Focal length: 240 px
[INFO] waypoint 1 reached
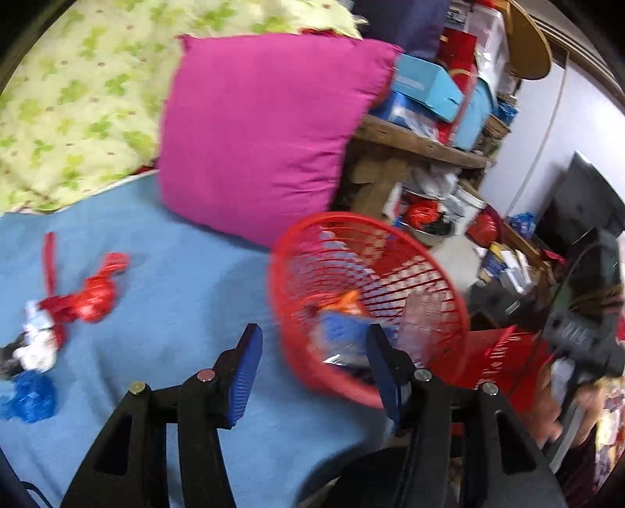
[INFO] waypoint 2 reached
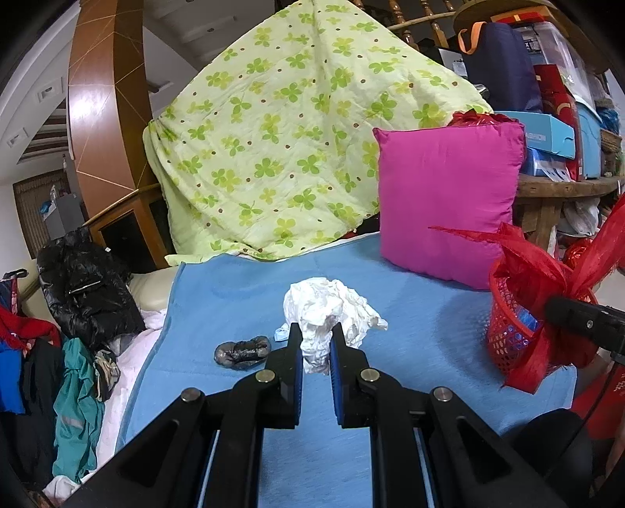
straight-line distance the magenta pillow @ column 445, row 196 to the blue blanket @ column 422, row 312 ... 24.8 centimetres
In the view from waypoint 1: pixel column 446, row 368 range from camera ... 20.5 centimetres
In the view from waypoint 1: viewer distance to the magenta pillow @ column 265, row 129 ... 25.8 centimetres
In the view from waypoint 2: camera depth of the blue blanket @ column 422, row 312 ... 45.6 centimetres
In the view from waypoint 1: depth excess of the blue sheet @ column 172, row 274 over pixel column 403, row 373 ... 24.3 centimetres
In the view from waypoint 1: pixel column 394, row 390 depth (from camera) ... 7.4 centimetres
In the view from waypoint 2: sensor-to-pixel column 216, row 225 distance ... 100.2 centimetres
